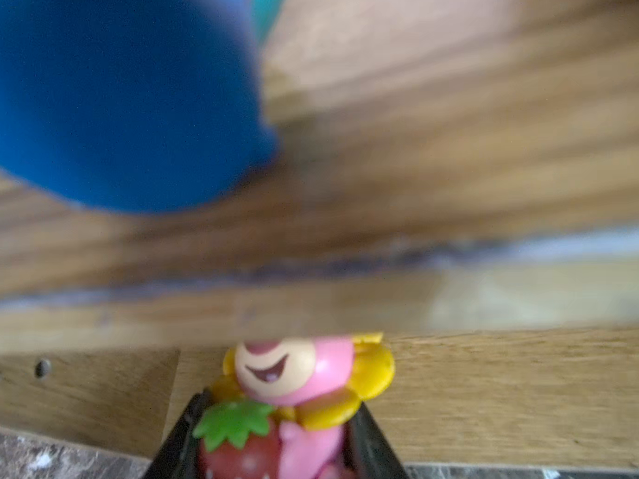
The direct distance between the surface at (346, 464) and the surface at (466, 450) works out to 9 centimeters.
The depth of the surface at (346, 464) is 8 centimeters.
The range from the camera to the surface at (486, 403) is 15 centimeters.
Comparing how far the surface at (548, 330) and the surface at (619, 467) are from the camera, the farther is the surface at (548, 330).
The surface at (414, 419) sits 15 centimeters from the camera.
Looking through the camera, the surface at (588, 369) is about 16 centimeters away.
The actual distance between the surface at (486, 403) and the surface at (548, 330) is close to 5 centimeters.
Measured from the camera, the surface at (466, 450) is 14 centimeters away.
